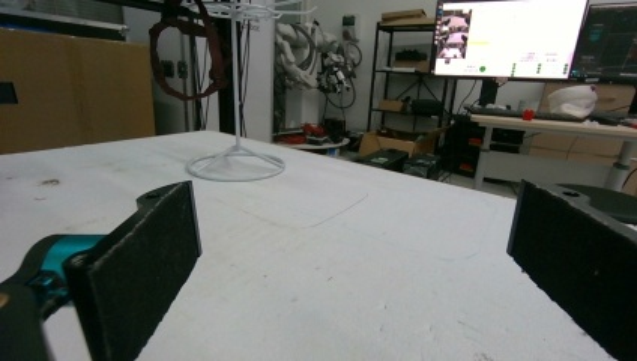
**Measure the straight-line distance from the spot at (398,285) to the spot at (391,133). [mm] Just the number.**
2719

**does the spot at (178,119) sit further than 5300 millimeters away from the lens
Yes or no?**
No.

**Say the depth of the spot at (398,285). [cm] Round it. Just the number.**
22

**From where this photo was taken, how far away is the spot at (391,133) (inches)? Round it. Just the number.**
112

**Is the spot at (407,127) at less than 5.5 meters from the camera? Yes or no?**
Yes.

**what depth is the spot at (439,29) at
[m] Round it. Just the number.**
1.58

